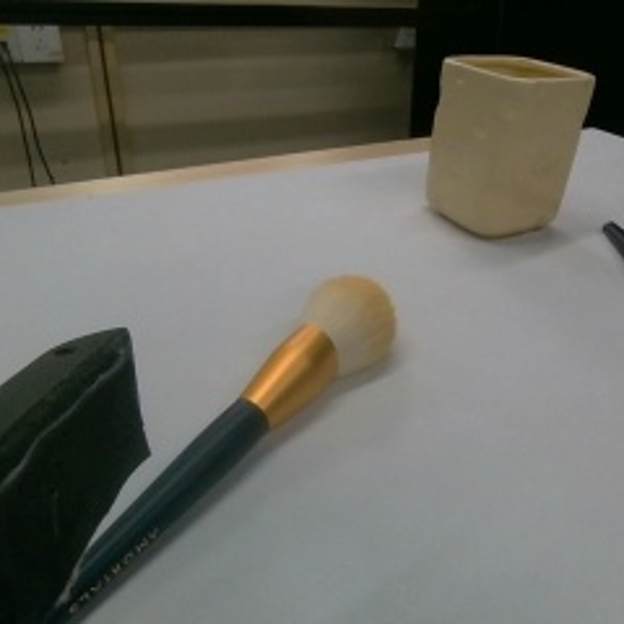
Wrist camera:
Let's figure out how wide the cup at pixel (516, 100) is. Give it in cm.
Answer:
9.7 cm.
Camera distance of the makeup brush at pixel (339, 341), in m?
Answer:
0.241 m.
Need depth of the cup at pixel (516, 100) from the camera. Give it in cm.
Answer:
34.3 cm.
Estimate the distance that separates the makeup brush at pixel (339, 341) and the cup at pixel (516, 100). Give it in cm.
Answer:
20.4 cm.
